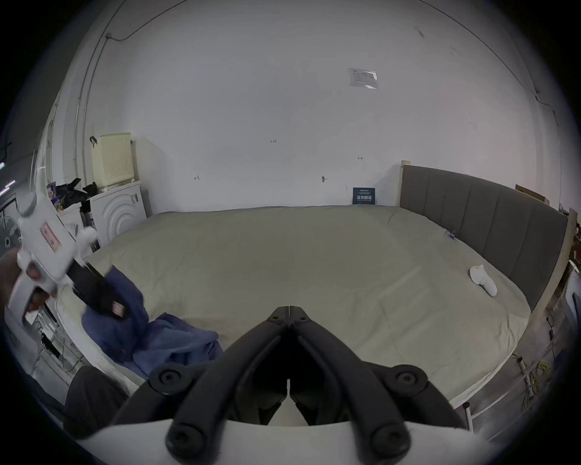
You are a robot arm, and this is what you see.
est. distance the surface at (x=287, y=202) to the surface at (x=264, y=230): 50.5 cm
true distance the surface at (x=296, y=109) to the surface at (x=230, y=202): 84.4 cm
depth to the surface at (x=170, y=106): 96.3 cm
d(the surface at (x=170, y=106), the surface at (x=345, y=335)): 184.5 cm
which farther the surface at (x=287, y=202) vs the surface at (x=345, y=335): The surface at (x=287, y=202)
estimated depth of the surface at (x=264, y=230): 79.9 cm
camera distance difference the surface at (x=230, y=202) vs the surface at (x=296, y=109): 28.2 cm
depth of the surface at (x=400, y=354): 22.3 cm
